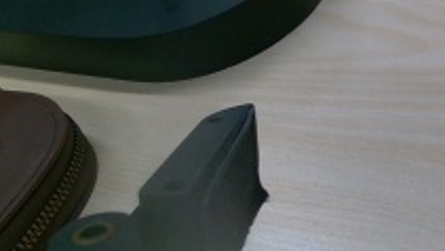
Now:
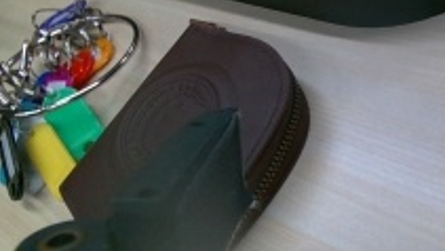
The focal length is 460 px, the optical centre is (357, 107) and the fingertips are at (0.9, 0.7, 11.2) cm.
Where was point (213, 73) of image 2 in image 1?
out of view
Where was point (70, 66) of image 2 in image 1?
out of view
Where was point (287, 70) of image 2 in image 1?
[69, 122]
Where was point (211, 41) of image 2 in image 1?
out of view
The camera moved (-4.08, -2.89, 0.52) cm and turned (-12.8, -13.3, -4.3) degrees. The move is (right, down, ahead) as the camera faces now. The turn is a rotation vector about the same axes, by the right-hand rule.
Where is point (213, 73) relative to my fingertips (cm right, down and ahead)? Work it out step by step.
Same point in image 1: out of view, so can't triangulate
Depth by eye ≈ 20.3 cm
Right of the camera = (x - centre x) · depth / focal length = (213 - 357) · 20.3 / 460 = -6.4 cm
Down from the camera = (y - centre y) · depth / focal length = (73 - 107) · 20.3 / 460 = -1.5 cm
Offset = (right, down, depth) - fingertips = (-6.4, -1.5, 20.3) - (0.9, 0.7, 11.2) = (-7.3, -2.2, 9.1) cm
Between the fingers? no
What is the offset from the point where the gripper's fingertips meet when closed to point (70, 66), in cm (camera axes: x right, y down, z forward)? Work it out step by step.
Same point in image 1: out of view, so can't triangulate
Depth by eye ≈ 27.1 cm
Right of the camera ≈ -17.1 cm
Down from the camera ≈ -2.4 cm
Offset = (right, down, depth) - fingertips = (-17.1, -2.4, 27.1) - (0.9, 0.7, 11.2) = (-18.0, -3.1, 15.9) cm
Between the fingers? no
